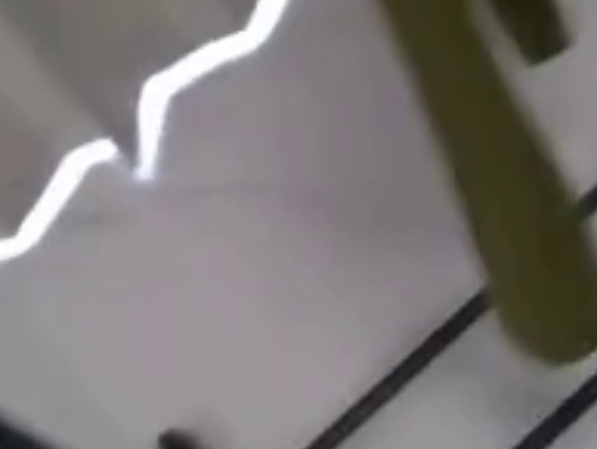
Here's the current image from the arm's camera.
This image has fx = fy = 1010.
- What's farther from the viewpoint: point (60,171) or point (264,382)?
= point (60,171)
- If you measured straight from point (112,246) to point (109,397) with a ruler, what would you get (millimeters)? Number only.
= 210
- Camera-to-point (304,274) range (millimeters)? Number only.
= 1109
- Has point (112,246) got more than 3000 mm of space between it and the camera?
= No.
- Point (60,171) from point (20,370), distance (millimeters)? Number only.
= 275
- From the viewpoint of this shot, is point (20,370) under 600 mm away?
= No.
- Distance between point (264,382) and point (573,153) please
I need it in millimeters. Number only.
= 403
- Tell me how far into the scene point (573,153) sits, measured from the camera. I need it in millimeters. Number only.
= 1054
